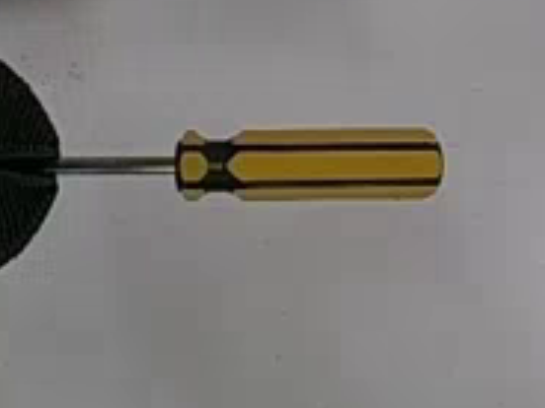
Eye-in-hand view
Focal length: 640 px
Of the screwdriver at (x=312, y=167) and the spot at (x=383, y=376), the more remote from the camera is the spot at (x=383, y=376).
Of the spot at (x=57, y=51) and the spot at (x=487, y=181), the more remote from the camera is the spot at (x=487, y=181).
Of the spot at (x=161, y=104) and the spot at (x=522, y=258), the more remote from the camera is the spot at (x=522, y=258).
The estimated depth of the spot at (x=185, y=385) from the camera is 282 mm.
